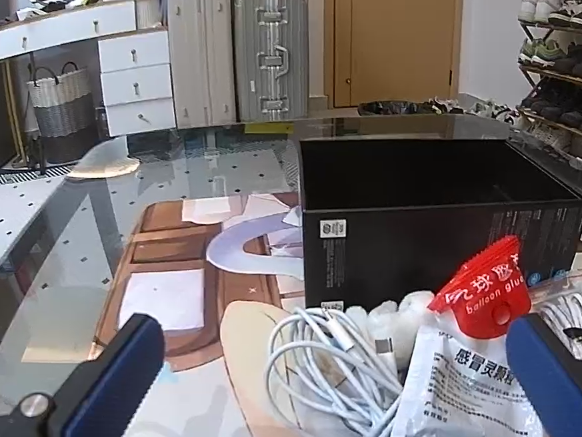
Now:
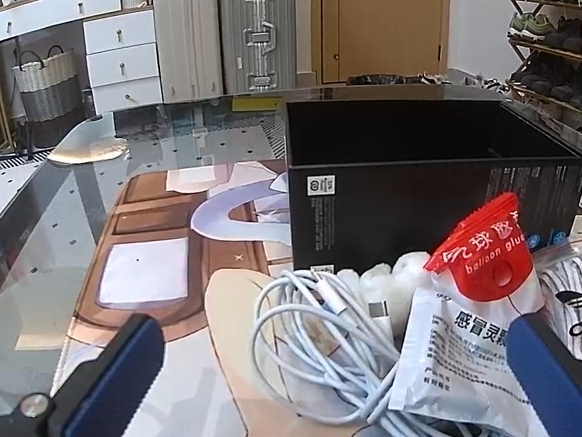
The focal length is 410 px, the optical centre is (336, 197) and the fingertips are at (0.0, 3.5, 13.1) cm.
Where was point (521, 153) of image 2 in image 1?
[523, 196]
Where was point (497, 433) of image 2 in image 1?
out of view
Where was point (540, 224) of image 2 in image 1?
[541, 262]
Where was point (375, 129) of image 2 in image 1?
[384, 168]
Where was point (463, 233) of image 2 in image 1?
[465, 275]
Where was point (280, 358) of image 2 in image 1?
[291, 388]
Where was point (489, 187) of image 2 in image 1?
[492, 231]
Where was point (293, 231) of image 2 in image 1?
[305, 269]
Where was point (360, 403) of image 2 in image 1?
[364, 431]
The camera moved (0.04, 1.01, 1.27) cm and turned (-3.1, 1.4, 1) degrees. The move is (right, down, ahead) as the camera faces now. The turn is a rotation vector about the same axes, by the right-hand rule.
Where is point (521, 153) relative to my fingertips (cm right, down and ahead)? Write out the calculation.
In image 1: (523, 196)
Lens distortion: too large to triangulate
Estimated depth ≈ 28.1 cm
Right of the camera ≈ 13.6 cm
Down from the camera ≈ -3.2 cm
Offset = (right, down, depth) - fingertips = (13.6, -3.2, 28.1) - (0.0, 3.5, 13.1) = (13.6, -6.7, 15.0) cm
Is that point where the fingertips would close? no
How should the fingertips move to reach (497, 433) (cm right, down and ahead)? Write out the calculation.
In image 1: out of view, so can't triangulate
Estimated depth ≈ 13.2 cm
Right of the camera ≈ 6.3 cm
Down from the camera ≈ 9.2 cm
Offset = (right, down, depth) - fingertips = (6.3, 9.2, 13.2) - (0.0, 3.5, 13.1) = (6.3, 5.7, 0.1) cm
Is that point where the fingertips would close? no
